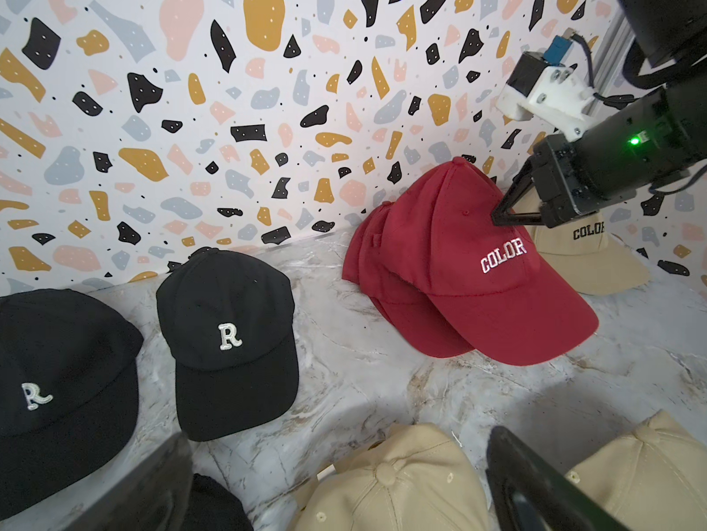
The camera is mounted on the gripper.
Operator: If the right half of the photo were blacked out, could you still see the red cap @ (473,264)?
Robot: No.
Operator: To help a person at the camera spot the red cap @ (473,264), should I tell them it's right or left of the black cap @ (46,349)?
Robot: Right.
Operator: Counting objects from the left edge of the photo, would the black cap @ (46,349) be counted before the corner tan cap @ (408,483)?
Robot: Yes.
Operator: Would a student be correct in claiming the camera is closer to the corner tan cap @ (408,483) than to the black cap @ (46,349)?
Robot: Yes.
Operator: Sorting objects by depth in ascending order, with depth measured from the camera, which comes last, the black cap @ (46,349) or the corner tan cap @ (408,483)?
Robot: The black cap.
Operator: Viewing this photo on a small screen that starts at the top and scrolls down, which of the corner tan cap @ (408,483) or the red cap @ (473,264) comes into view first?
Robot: The red cap.
